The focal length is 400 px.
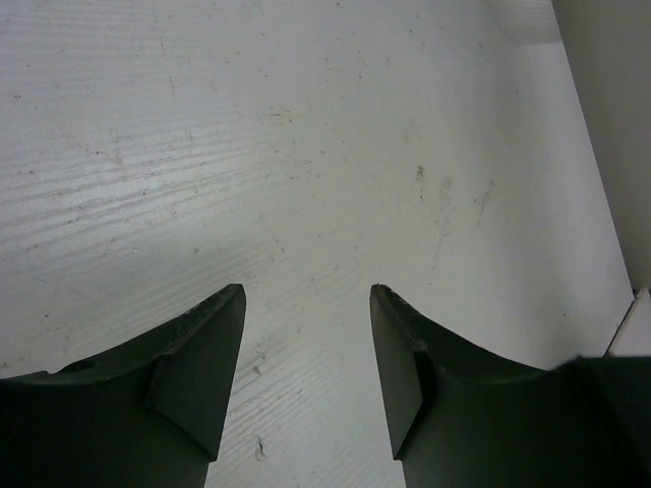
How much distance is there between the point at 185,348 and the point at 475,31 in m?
0.386

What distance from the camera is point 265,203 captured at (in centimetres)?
19.5

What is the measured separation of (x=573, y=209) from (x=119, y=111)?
0.467 meters

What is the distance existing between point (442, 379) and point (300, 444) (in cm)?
14.8

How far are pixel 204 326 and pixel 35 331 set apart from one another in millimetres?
72

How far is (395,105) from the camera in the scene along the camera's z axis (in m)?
0.268

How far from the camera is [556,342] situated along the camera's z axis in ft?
1.232

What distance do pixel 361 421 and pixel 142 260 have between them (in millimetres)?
142

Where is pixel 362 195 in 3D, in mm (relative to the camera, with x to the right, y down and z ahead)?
(27, -32, 238)

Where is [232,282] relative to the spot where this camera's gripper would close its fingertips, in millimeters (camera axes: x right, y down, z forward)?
(-34, -2, 29)

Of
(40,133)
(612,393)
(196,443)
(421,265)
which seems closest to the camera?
(612,393)

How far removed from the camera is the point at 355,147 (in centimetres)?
23.9

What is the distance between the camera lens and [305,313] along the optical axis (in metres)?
0.201

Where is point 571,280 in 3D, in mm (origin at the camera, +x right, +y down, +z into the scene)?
(268, 32, 415)

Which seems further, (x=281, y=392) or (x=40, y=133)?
(x=281, y=392)

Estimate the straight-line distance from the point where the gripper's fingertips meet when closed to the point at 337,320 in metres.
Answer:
0.069

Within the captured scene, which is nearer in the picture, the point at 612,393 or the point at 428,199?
the point at 612,393

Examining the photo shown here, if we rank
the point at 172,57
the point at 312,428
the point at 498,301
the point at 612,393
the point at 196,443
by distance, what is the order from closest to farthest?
1. the point at 612,393
2. the point at 196,443
3. the point at 172,57
4. the point at 312,428
5. the point at 498,301

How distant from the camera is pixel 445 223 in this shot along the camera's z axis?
28.6cm

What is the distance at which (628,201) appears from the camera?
21.66 inches

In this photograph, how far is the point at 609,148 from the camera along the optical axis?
21.38 inches

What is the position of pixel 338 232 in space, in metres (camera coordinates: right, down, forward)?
(0.011, -0.010, 0.222)

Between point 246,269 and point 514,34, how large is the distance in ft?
1.314

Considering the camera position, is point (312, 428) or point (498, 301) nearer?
point (312, 428)

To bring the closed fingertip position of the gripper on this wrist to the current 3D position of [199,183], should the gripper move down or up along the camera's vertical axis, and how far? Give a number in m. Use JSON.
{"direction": "up", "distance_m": 0.046}

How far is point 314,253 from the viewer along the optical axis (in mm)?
210

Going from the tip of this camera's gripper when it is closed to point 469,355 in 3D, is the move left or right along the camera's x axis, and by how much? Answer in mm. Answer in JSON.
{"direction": "right", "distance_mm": 35}
